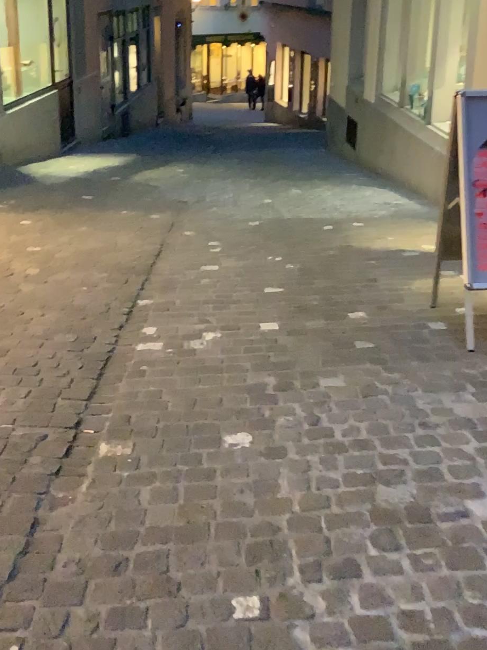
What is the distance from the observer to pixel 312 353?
12.0 ft

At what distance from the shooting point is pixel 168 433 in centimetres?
298

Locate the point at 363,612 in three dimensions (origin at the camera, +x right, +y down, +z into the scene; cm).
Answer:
(28, 67, 203)

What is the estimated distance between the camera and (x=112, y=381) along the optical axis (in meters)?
3.42

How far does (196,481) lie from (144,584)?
1.70 feet

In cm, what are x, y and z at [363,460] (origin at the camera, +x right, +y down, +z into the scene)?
(38, 43, 272)

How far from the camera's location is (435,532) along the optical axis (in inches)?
91.4

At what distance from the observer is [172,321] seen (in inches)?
163

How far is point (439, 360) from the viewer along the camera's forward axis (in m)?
3.53

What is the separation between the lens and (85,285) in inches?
185

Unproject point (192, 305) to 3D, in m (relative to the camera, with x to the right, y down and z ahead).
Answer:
(-0.26, -0.10, 4.37)

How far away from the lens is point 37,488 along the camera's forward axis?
8.61 ft

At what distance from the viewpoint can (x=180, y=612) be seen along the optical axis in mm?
2065
